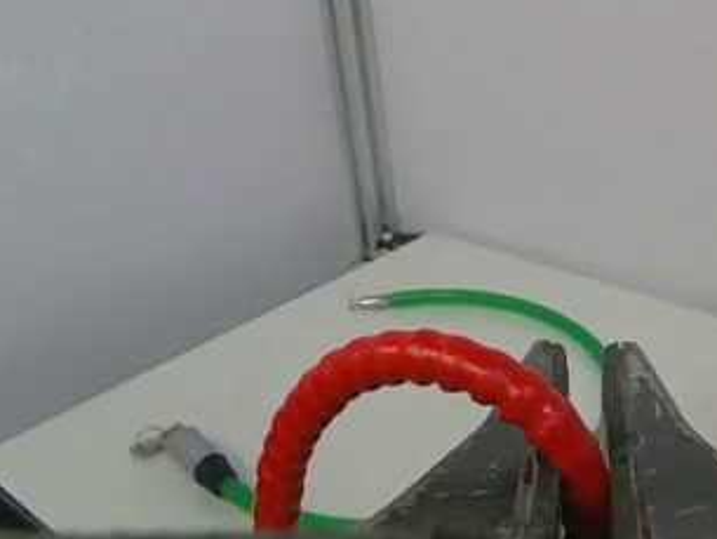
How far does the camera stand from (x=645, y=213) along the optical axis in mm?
753

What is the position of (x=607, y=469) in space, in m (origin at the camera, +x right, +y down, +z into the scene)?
(0.024, 0.019, 0.094)

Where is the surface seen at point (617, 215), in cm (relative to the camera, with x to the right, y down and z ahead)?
(20.3, -4.2, 77.6)

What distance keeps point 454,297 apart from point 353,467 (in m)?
0.213

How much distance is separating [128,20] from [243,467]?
351mm

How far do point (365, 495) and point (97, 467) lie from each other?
190mm

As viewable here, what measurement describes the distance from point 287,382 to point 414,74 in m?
0.307

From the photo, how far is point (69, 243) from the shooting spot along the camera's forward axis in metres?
0.812

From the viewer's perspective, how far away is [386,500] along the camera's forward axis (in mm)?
603

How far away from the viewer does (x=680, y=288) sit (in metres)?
0.753

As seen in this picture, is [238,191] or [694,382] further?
[238,191]

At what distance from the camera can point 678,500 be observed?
0.084 meters

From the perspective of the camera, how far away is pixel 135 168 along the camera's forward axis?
832 mm

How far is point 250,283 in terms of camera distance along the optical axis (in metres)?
0.932

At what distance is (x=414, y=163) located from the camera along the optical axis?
93.7cm

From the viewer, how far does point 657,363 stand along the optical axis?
681mm

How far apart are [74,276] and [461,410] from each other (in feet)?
1.069

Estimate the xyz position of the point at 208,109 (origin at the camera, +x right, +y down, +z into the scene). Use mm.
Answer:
(-116, -130, 860)

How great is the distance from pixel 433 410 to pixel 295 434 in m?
0.566
